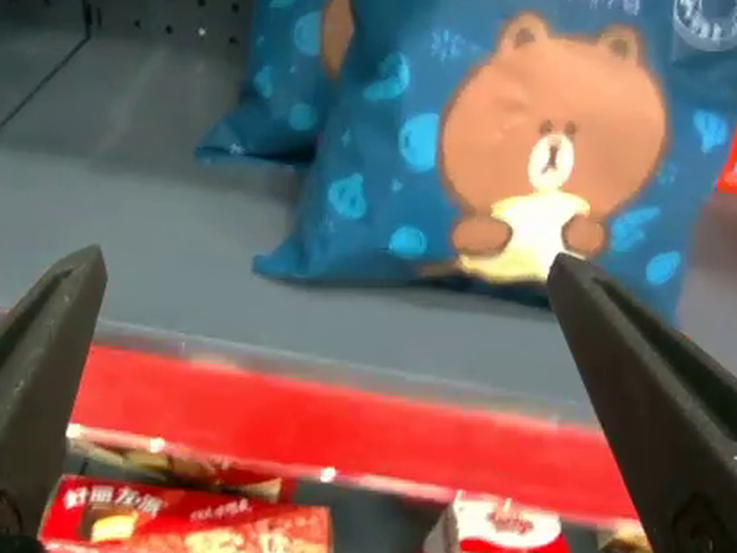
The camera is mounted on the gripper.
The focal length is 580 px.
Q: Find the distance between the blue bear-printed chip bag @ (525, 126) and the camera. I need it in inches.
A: The blue bear-printed chip bag @ (525, 126) sits about 9.2 inches away.
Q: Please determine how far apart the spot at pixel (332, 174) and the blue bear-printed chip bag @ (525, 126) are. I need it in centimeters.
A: Looks like 7.9 centimeters.
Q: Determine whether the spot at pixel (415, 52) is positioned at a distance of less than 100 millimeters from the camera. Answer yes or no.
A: No
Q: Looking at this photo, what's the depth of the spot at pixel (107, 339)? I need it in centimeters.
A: Looks like 23.2 centimeters.
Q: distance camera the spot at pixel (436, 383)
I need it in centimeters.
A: Roughly 24.9 centimeters from the viewpoint.
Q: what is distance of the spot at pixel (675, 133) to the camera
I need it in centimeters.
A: It's roughly 24.7 centimeters from the lens.
